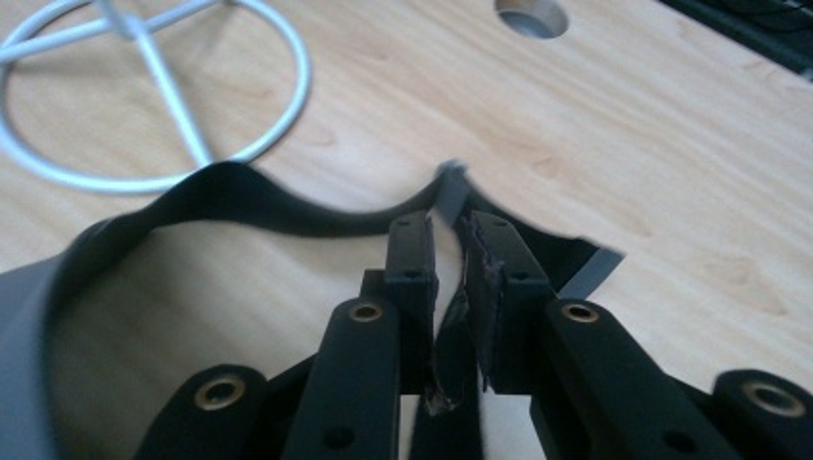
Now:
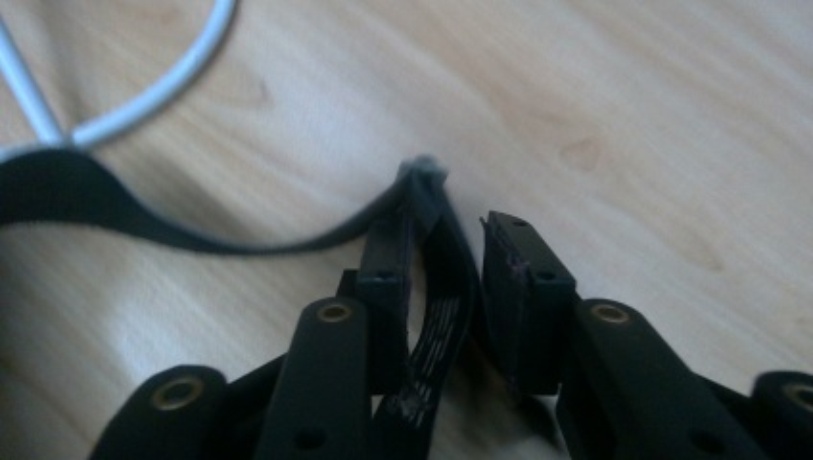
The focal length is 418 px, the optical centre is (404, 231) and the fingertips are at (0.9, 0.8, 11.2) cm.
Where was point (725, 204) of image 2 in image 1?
[647, 195]
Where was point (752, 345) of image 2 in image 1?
[679, 285]
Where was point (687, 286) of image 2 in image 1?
[630, 247]
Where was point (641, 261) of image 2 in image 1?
[596, 232]
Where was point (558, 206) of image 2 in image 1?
[536, 200]
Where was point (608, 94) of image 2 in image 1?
[558, 130]
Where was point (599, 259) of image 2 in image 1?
[567, 232]
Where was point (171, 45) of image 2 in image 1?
[269, 111]
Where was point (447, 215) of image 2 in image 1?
[473, 201]
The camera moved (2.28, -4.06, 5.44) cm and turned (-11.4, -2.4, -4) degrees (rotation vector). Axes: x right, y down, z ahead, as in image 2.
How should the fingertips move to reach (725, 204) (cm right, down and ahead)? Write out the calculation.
Same point in image 1: (647, 195)
Lens distortion: small
With the camera's turn undone = (647, 195) rotated by (11.4, 2.4, 4) degrees = (685, 126)
Shift in y = 126 - 204 = -78 px
Pixels from centre = 126 - 231 = -105 px
Depth = (focal length · move down - pixels from centre · move ahead) / shift = (418 · (-4.06) - (-105) · 5.44) / (-78) = (-1697.08 - (-571.2)) / (-78) = -1125.88 / (-78) = 14.4 cm
Right of the camera ≈ 11.2 cm
Down from the camera ≈ -0.9 cm
Offset = (right, down, depth) - fingertips = (11.2, -0.9, 14.4) - (0.9, 0.8, 11.2) = (10.3, -1.7, 3.2) cm
Between the fingers? no
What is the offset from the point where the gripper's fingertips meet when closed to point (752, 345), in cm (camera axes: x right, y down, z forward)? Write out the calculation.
Same point in image 1: (679, 285)
Lens distortion: small
With the camera's turn undone = (679, 285) rotated by (11.4, 2.4, 4) degrees = (700, 222)
Shift in y = 222 - 345 = -123 px
Pixels from centre = 222 - 231 = -9 px
Depth = (focal length · move down - pixels from centre · move ahead) / shift = (418 · (-4.06) - (-9) · 5.44) / (-123) = (-1697.08 - (-48.96)) / (-123) = -1648.12 / (-123) = 13.4 cm
Right of the camera ≈ 11.3 cm
Down from the camera ≈ 3.7 cm
Offset = (right, down, depth) - fingertips = (11.3, 3.7, 13.4) - (0.9, 0.8, 11.2) = (10.4, 2.9, 2.2) cm
Between the fingers? no
